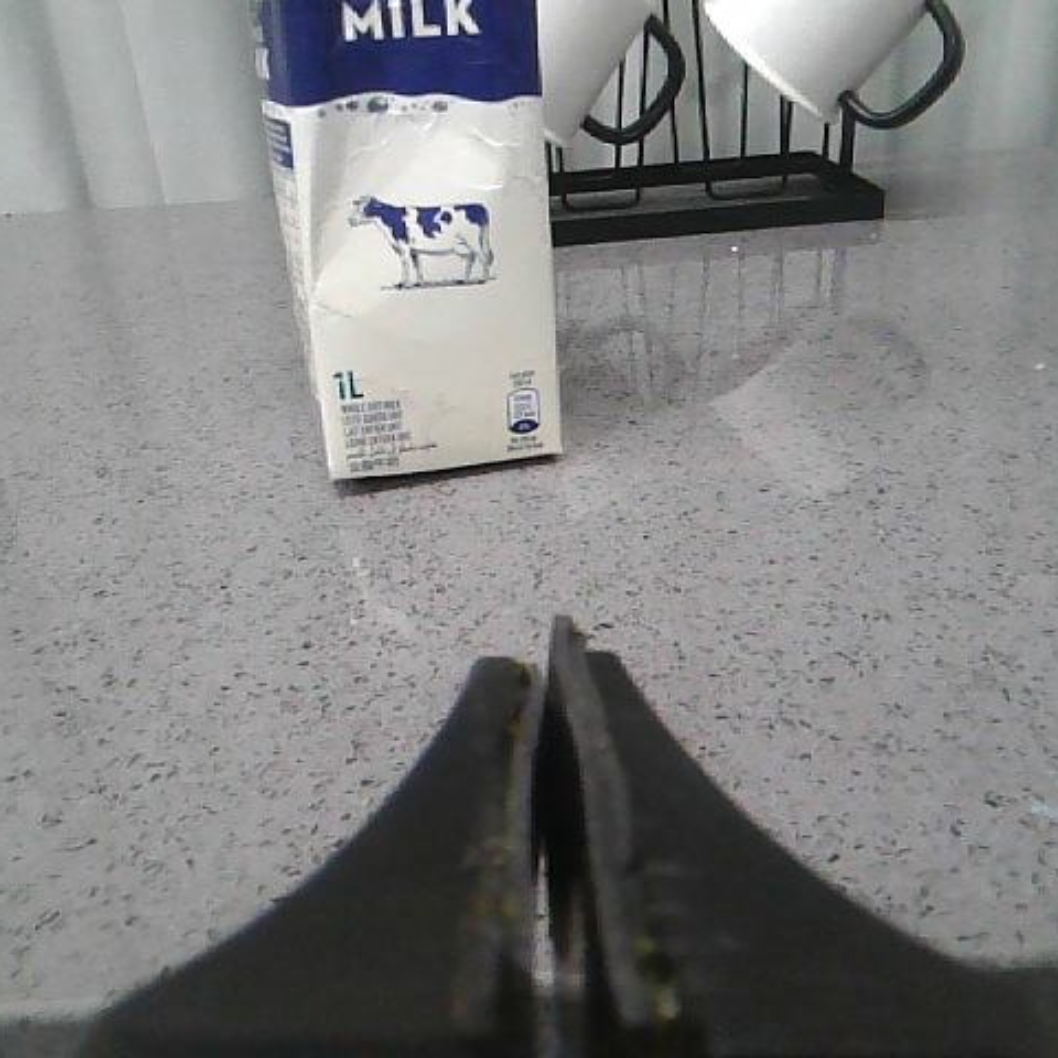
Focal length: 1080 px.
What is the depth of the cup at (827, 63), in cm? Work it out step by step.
Real size ≈ 10.2 cm
Endpoints: (748, 63), (962, 63)
Size in pixels = 962 − 748 = 214 px
Distance = focal length × real size / size in pixels = 1080 × 10.2 / 214 = 51.5 cm
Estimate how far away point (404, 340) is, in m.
0.315
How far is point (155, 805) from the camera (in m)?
0.217
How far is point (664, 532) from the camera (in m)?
0.302
